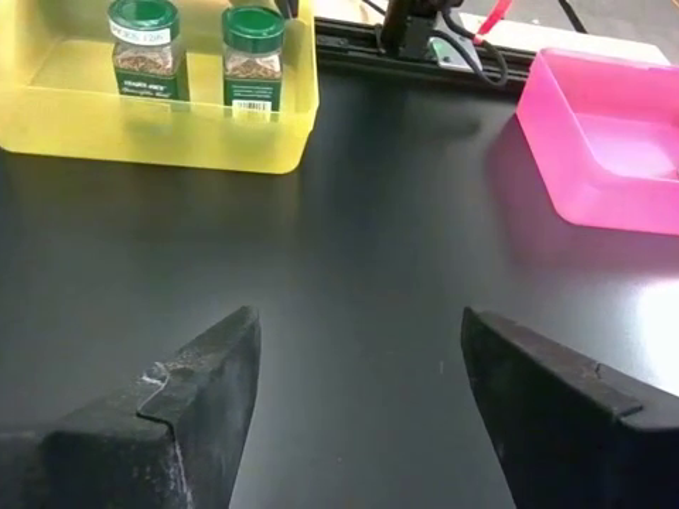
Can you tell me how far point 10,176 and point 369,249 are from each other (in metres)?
0.272

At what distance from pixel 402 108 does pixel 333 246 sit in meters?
0.204

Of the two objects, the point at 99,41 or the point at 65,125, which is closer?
the point at 65,125

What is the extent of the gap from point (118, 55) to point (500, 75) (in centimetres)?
39.1

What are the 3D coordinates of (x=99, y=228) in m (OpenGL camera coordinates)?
(-0.169, 0.018, -0.319)

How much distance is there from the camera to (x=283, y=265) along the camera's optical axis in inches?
12.93

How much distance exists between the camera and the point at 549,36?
2.094 feet

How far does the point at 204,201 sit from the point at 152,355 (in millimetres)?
128

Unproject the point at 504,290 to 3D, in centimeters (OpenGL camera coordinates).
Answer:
(12.4, -2.7, -35.1)

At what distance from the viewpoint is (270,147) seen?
0.353 m

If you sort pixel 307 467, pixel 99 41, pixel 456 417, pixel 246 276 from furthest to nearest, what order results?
pixel 99 41 > pixel 246 276 > pixel 456 417 > pixel 307 467

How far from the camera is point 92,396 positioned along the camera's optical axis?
9.91 inches

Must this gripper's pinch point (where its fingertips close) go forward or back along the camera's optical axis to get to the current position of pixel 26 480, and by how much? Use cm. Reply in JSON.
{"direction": "back", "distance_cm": 7.4}

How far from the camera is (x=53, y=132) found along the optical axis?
32.7 centimetres

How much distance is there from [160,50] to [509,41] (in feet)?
1.553

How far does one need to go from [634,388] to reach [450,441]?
0.227m

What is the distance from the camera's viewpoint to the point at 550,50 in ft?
1.506

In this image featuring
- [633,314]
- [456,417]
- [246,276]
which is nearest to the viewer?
[456,417]

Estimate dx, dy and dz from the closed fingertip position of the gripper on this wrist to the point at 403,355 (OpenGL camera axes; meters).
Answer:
(0.034, -0.048, -0.193)

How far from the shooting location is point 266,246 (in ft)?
1.100

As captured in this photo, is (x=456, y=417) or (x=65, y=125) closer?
(x=456, y=417)

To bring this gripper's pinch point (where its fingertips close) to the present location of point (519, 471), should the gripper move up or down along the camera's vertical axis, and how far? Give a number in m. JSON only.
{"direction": "down", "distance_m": 0.021}

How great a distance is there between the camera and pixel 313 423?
0.267 m

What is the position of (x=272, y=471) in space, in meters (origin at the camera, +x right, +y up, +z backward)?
(-0.036, -0.117, -0.247)

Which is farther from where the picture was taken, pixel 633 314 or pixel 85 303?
pixel 633 314

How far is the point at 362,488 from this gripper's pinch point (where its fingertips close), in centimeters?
17.8

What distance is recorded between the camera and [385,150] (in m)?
0.426
